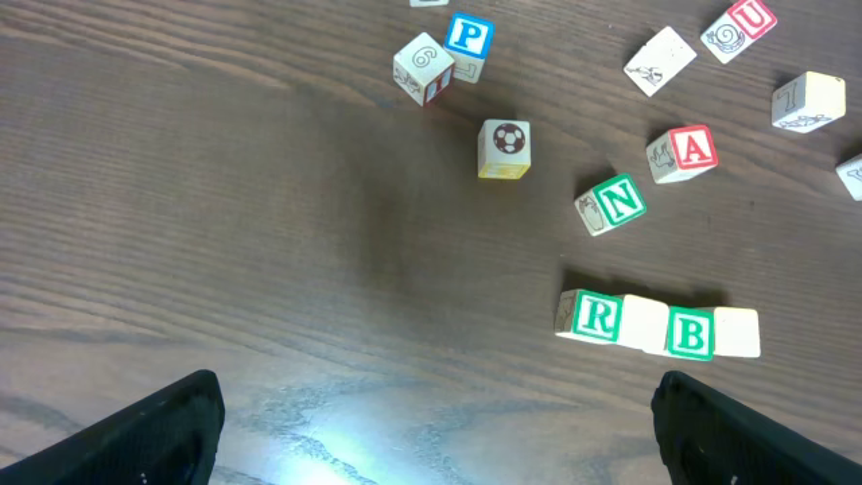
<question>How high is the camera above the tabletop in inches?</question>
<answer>11.5 inches.</answer>
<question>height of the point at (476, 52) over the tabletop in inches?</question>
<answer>1.2 inches.</answer>
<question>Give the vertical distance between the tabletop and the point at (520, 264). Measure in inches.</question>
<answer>0.0 inches.</answer>
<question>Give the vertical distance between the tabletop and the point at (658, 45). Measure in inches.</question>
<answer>1.2 inches.</answer>
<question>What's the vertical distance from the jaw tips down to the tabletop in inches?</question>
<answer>7.6 inches.</answer>
